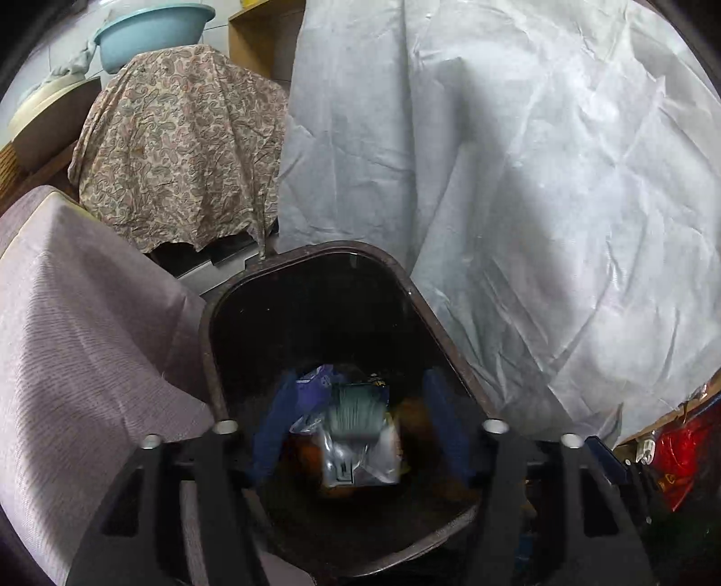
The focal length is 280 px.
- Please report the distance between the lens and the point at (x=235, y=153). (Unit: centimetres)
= 56.2
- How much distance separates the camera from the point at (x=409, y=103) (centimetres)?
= 26.4
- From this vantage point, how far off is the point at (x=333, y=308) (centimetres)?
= 36.0
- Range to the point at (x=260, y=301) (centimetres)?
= 29.6
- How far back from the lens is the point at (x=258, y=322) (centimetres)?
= 31.5
